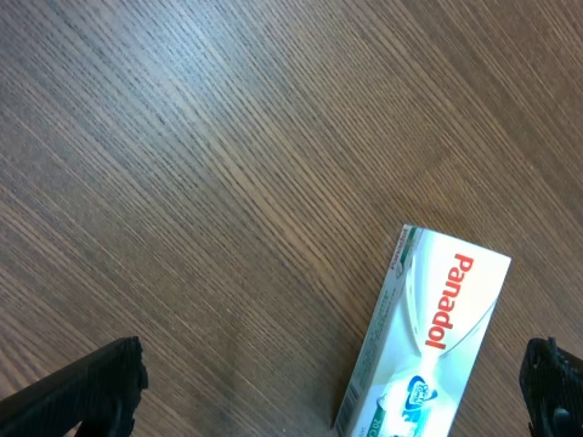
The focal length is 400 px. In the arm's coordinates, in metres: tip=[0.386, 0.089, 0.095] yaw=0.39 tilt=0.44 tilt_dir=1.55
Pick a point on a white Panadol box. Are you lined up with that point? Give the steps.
White Panadol box: at (446, 274)
Going straight down, the gripper lands at: (294, 273)
Gap right in the image ≈ 0.071 m
Gap up in the image ≈ 0.002 m
Image right, in the arm's axes = (cos(yaw), sin(yaw)) = (cos(0.39), sin(0.39)) = (0.925, 0.380)
Image up, in the arm's axes = (-sin(yaw), cos(yaw)) = (-0.380, 0.925)
Move = gap right × image right + gap up × image up = 0.071 × (0.925, 0.380) + 0.002 × (-0.380, 0.925) = (0.065, 0.029) m
Target = tip + move = (0.386, 0.089) + (0.065, 0.029) = (0.451, 0.118) m
Length of the move = √(0.065² + 0.029²) = 0.071 m
Lined up (within 0.02 m)? 0.071 ≥ 0.02, so no
